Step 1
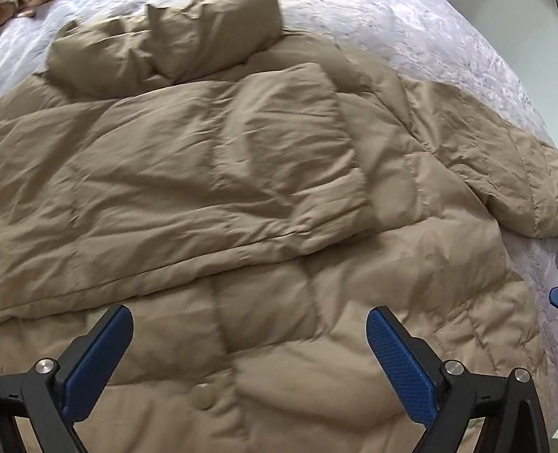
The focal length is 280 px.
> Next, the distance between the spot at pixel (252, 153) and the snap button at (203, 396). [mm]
about 150mm
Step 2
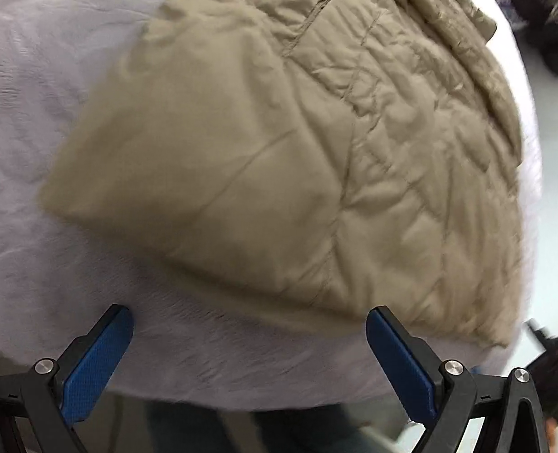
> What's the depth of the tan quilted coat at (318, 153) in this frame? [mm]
about 114mm
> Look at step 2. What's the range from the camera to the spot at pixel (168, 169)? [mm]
about 79mm
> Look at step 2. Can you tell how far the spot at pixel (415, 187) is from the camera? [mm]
about 152mm
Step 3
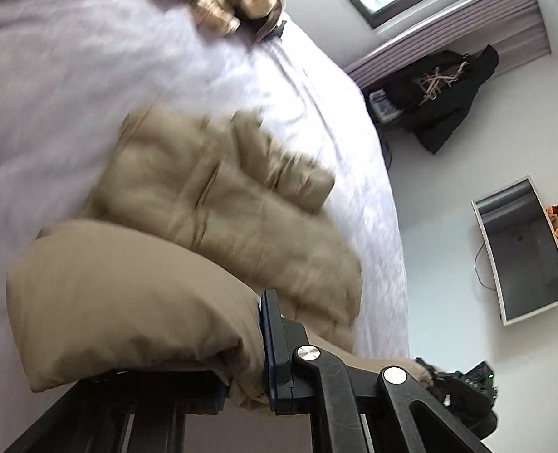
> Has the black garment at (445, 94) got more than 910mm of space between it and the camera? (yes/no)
yes
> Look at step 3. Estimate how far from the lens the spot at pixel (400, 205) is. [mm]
about 1866mm
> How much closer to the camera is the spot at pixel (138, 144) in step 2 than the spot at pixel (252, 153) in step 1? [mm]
101mm
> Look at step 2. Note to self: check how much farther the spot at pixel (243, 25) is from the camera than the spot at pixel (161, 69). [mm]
about 21mm
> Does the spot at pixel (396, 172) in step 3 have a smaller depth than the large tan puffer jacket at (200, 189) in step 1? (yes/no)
no
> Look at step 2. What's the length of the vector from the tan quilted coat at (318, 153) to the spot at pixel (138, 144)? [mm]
about 72mm
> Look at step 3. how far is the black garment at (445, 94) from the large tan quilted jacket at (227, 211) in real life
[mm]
about 1951mm
